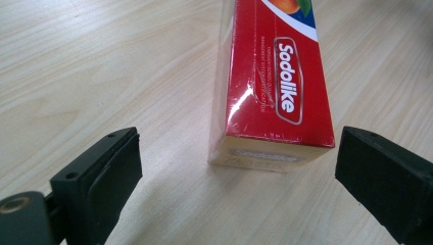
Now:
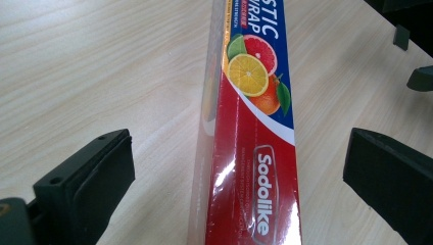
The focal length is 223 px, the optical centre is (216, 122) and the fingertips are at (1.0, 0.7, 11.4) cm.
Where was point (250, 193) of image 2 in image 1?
[272, 74]
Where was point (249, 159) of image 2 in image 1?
[269, 46]
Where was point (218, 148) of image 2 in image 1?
[236, 35]
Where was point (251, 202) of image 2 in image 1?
[274, 82]
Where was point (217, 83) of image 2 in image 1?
out of view
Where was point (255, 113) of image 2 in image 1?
[274, 10]
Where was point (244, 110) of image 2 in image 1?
[262, 6]
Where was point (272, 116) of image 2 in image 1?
[292, 15]
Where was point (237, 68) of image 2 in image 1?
out of view
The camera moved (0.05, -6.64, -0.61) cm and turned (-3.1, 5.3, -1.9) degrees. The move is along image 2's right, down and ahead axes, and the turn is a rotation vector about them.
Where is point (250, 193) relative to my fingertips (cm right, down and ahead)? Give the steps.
Same point in image 1: (272, 74)
Lens distortion: small
With the camera's turn undone = (272, 74) rotated by (3.1, -5.3, 1.9) degrees = (253, 64)
Disparity in y = 64 − 193 = -129 px
Pixels from centre = 64 − 122 = -58 px
Depth = (focal length × move down − pixels from centre × move ahead) / disparity = (223 × (-6.64) − (-58) × (-0.61)) / (-129) = (-1480.72 − 35.38) / (-129) = -1516.1 / (-129) = 11.8 cm
Right of the camera = (x − centre x) × depth / focal length = (250 − 216) × 11.8 / 223 = 1.8 cm
Down from the camera = (y − centre y) × depth / focal length = (193 − 122) × 11.8 / 223 = 3.8 cm
From the fingertips = (right, down, depth) − fingertips = (1.8, 3.8, 11.8) − (1.0, 0.7, 11.4) = (0.8, 3.1, 0.4) cm
Would closing now pinch that exact spot? no
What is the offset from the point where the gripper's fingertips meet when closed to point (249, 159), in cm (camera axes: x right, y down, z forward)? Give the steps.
Same point in image 1: (269, 46)
Lens distortion: small
With the camera's turn undone = (269, 46) rotated by (3.1, -5.3, 1.9) degrees = (251, 35)
Disparity in y = 35 − 159 = -124 px
Pixels from centre = 35 − 122 = -87 px
Depth = (focal length × move down − pixels from centre × move ahead) / disparity = (223 × (-6.64) − (-87) × (-0.61)) / (-124) = (-1480.72 − 53.07) / (-124) = -1533.79 / (-124) = 12.4 cm
Right of the camera = (x − centre x) × depth / focal length = (249 − 216) × 12.4 / 223 = 1.8 cm
Down from the camera = (y − centre y) × depth / focal length = (159 − 122) × 12.4 / 223 = 2.1 cm
From the fingertips = (right, down, depth) − fingertips = (1.8, 2.1, 12.4) − (1.0, 0.7, 11.4) = (0.8, 1.4, 1.0) cm
Would closing now pinch that exact spot? maybe
